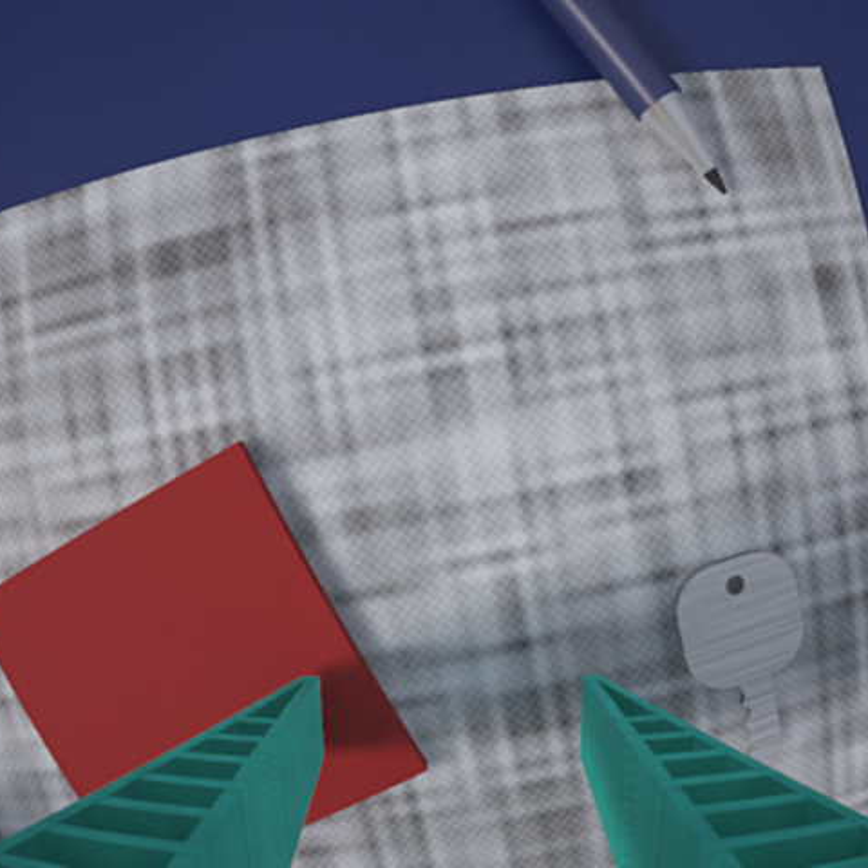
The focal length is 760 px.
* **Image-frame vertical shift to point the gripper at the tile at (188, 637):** Up
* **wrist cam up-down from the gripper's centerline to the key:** 1.3 cm up
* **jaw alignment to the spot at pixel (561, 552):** 2.1 cm right, 3.1 cm up
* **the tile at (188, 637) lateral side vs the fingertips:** Left
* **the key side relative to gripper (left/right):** Right
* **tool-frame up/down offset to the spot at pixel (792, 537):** 3.2 cm up
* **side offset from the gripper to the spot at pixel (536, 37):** 1.7 cm right
